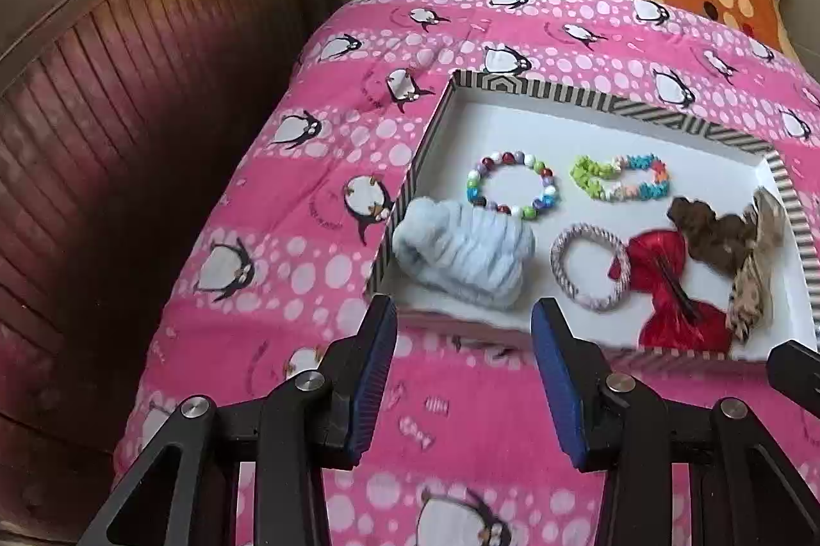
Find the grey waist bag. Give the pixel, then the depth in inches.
I can't find the grey waist bag in this picture.
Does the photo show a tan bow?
Yes.
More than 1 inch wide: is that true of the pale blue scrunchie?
Yes.
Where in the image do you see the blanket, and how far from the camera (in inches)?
(314, 207), 11 inches
